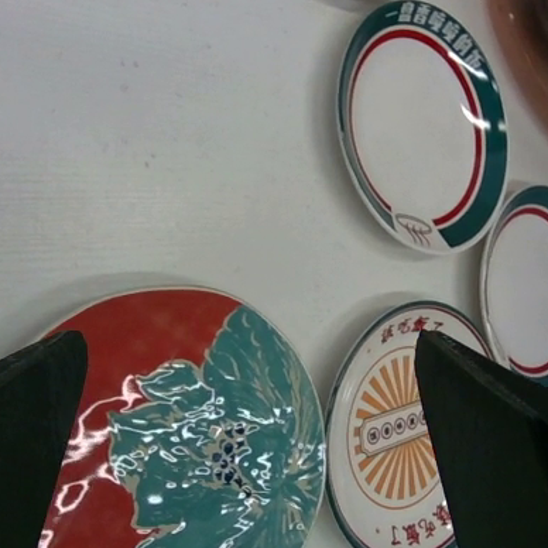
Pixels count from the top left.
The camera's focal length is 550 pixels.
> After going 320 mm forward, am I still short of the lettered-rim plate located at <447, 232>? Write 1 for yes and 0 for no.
0
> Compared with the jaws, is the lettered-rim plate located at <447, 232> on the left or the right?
right
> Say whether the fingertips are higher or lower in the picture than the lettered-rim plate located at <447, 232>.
lower
